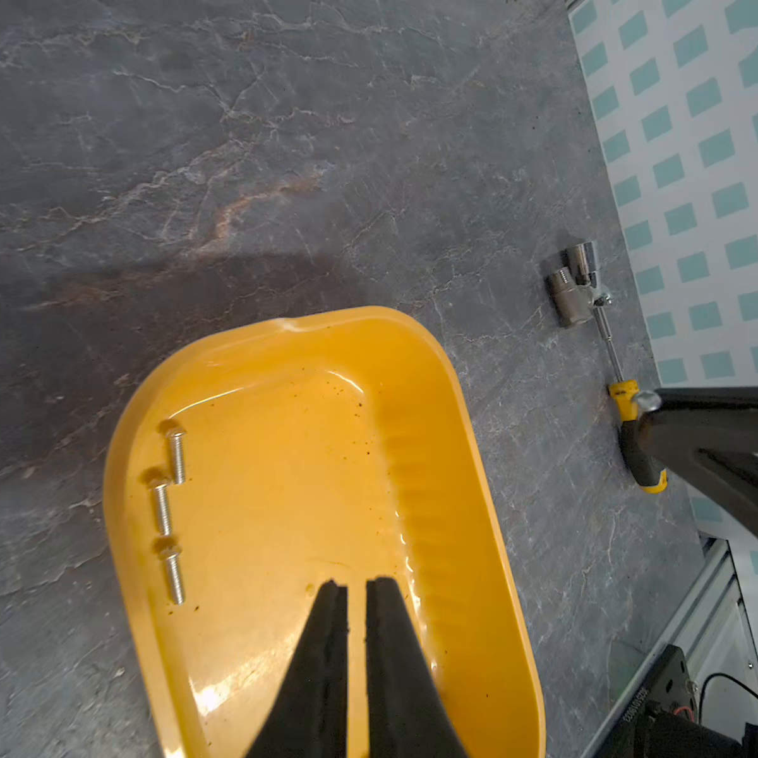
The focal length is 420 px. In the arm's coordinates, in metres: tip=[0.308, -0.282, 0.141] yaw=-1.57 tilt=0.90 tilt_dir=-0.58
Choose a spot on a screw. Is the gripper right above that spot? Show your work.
Screw: pixel (170, 554)
Going straight down, the gripper lands at: (194, 543)
Gap right in the picture ≈ -0.011 m
Gap up in the picture ≈ -0.003 m
Picture right, in the arm's axes = (cos(yaw), sin(yaw)) = (cos(-1.57), sin(-1.57)) = (0.001, -1.000)
Picture up, in the arm's axes = (-sin(yaw), cos(yaw)) = (1.000, 0.001)
Move = gap right × picture right + gap up × picture up = -0.011 × (0.001, -1.000) + (-0.003) × (1.000, 0.001) = (-0.003, 0.011) m
Target = tip + move = (0.308, -0.282) + (-0.003, 0.011) = (0.305, -0.271) m
Length of the move = √((-0.003)² + 0.011²) = 0.011 m
Lined up (within 0.02 m)? 0.011 < 0.02, so yes
